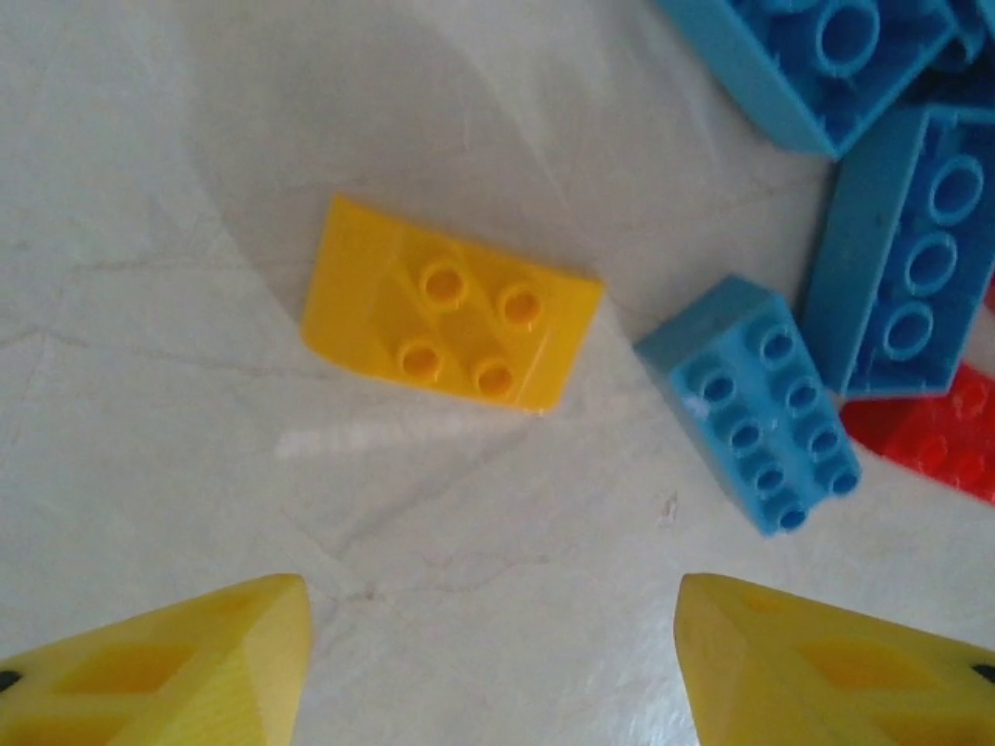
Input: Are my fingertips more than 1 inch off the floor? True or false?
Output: true
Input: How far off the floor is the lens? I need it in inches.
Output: The lens's height over the floor is 5.3 inches.
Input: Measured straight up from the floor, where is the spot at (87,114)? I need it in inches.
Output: Measured up from the floor, the spot at (87,114) is at 0.0 inches.
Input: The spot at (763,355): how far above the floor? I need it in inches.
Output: The spot at (763,355) is 0.9 inches above the floor.
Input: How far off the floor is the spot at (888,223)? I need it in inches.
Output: The spot at (888,223) is 0.9 inches above the floor.
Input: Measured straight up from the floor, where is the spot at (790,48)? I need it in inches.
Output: The spot at (790,48) is 0.8 inches above the floor.
